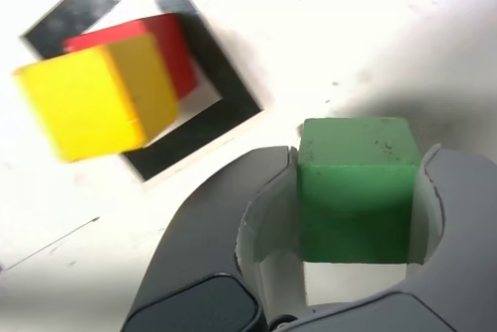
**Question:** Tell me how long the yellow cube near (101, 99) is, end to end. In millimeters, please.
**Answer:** Roughly 55 mm.

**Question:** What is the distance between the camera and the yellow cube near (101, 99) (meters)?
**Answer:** Roughly 0.145 m from the viewpoint.

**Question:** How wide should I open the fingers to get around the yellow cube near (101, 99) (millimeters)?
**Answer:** Looks like 39 mm.

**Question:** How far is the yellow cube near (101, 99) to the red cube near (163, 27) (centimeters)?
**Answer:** It's about 6.4 cm.

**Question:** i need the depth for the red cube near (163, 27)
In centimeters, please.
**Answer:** Roughly 18.9 cm.

